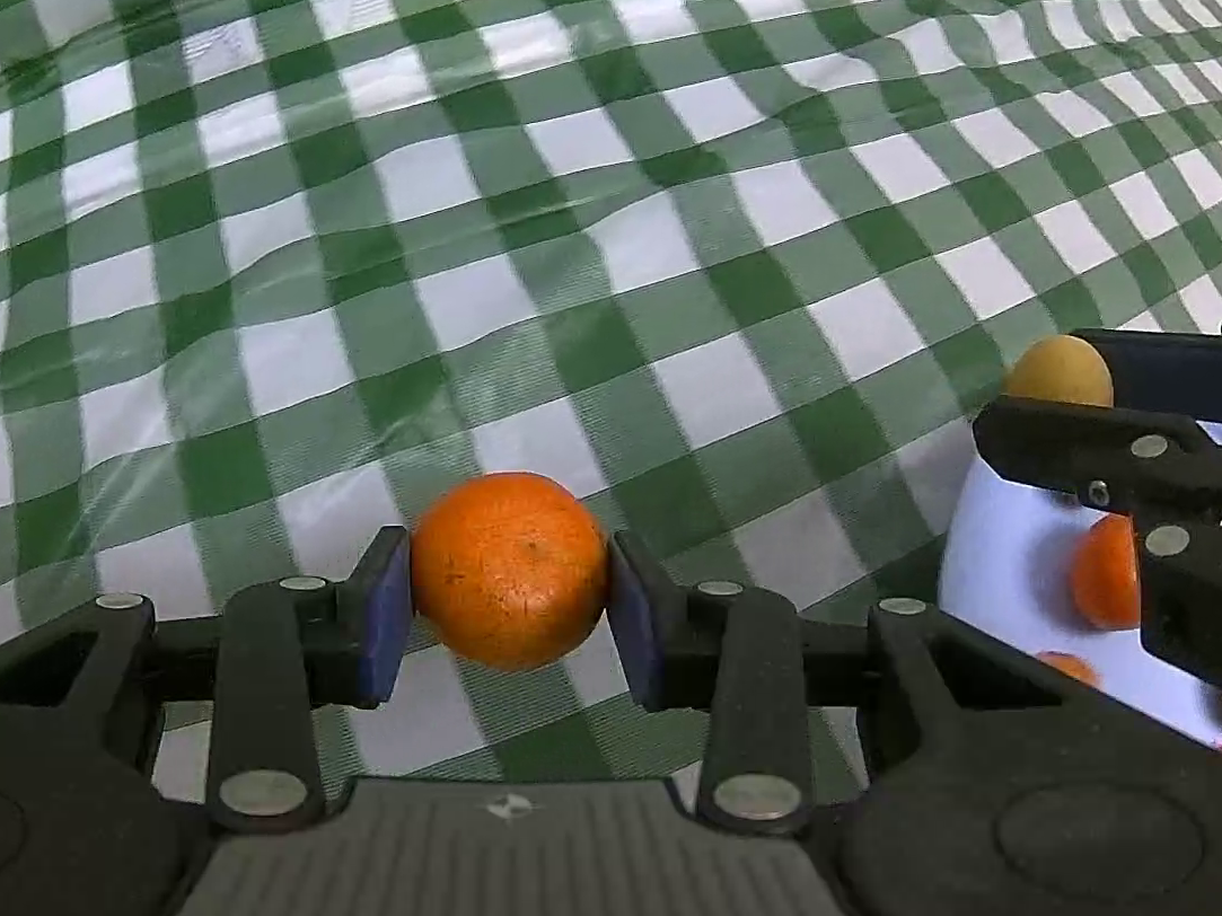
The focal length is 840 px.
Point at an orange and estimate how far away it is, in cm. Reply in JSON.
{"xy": [510, 562], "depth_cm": 13.5}
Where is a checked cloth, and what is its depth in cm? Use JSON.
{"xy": [290, 63], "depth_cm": 33.6}
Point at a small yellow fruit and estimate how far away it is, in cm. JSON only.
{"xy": [1061, 369], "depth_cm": 14.8}
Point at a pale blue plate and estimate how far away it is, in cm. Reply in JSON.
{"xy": [1011, 542], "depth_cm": 22.1}
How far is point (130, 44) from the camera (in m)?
0.34
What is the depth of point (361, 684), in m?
0.10
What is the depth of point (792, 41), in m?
0.35
